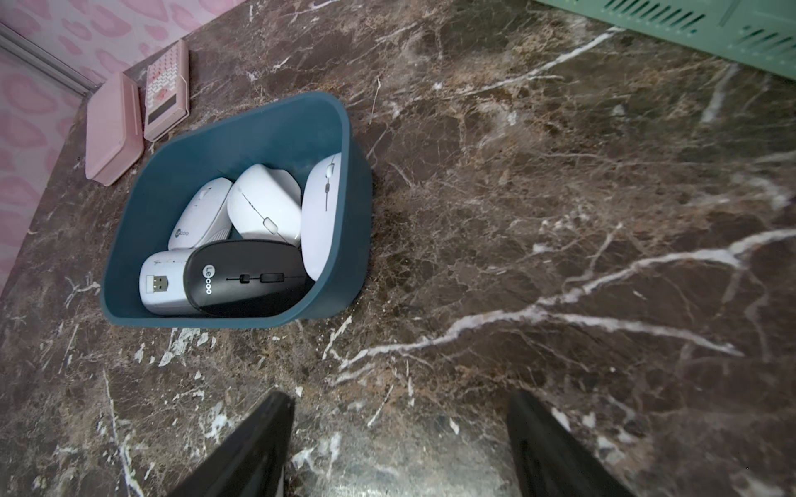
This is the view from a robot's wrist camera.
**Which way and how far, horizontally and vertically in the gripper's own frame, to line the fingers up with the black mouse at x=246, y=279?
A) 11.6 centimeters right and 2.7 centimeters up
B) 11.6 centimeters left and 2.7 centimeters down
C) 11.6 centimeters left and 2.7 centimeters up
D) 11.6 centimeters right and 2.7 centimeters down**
B

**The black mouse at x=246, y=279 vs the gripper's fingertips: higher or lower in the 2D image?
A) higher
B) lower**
A

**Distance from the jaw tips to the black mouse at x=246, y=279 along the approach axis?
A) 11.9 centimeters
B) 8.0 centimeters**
A

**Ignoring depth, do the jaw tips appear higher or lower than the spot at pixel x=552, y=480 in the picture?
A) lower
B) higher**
B

